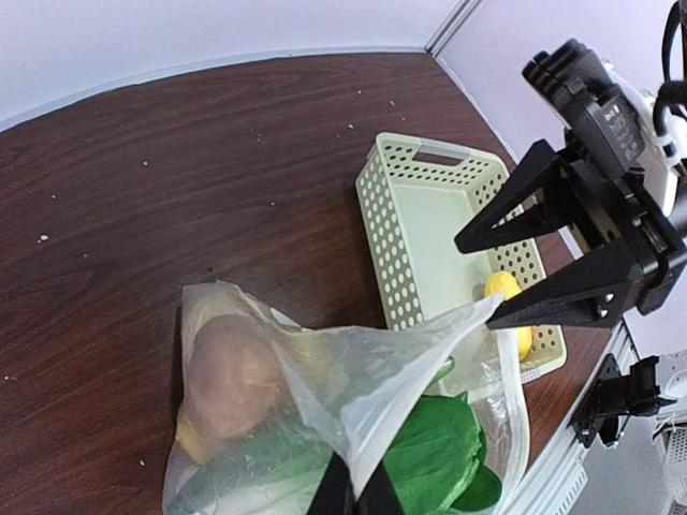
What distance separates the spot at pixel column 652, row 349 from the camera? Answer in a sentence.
It's 59 cm away.
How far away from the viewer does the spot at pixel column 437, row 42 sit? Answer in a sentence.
It's roughly 68 cm from the lens.
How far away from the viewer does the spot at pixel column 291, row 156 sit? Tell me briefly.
Looks like 42 cm.
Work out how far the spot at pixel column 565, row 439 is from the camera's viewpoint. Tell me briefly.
Roughly 45 cm.
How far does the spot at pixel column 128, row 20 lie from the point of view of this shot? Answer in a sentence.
I'd estimate 31 cm.
